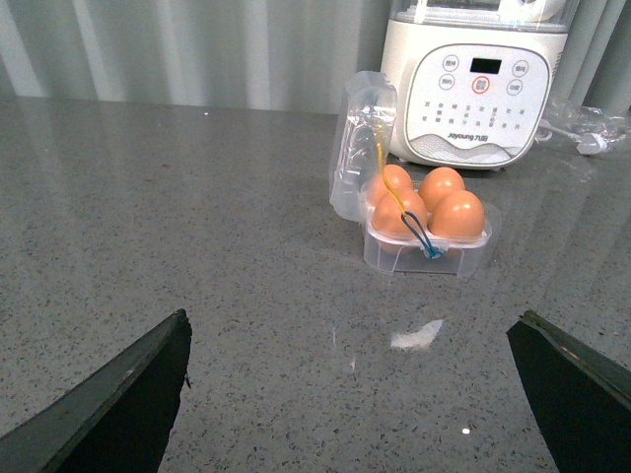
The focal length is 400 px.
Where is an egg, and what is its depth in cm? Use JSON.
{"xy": [458, 212], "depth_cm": 30.1}
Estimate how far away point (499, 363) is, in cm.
24.6
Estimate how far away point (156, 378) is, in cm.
8.1
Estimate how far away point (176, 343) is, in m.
0.09
